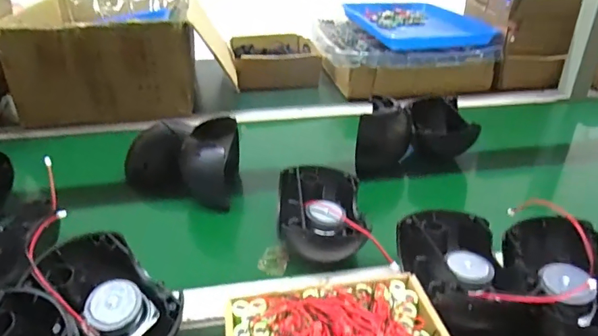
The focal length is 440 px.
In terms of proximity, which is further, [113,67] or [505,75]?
[505,75]

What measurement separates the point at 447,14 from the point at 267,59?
0.47 metres

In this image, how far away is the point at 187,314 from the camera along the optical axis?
16.29 inches

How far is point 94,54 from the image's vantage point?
716 millimetres

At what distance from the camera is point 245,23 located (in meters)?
1.55

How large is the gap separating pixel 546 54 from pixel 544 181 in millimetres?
271

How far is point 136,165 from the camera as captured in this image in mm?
612

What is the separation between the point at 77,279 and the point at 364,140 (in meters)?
0.38

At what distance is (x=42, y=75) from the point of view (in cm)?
73.9

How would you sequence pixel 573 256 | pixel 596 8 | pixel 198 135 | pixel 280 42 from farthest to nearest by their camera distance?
pixel 280 42 > pixel 596 8 > pixel 198 135 > pixel 573 256

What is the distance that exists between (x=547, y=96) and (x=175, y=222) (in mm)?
762

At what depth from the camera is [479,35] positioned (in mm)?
883

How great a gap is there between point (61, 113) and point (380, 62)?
59.0cm

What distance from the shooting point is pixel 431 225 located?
17.00 inches

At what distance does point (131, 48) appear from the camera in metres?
0.73

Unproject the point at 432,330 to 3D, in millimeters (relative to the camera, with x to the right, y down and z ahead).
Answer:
(103, 126, 342)

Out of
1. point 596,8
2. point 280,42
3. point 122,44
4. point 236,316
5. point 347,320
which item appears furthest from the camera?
point 280,42

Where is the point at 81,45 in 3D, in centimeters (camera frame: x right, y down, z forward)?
(-34.7, -19.5, 70.6)

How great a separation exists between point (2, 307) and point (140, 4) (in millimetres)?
929

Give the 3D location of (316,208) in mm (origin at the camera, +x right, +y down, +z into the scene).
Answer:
(19, 43, 471)

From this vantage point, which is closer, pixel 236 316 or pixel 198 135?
pixel 236 316

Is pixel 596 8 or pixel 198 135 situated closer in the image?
pixel 198 135

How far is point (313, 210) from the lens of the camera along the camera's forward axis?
1.533ft
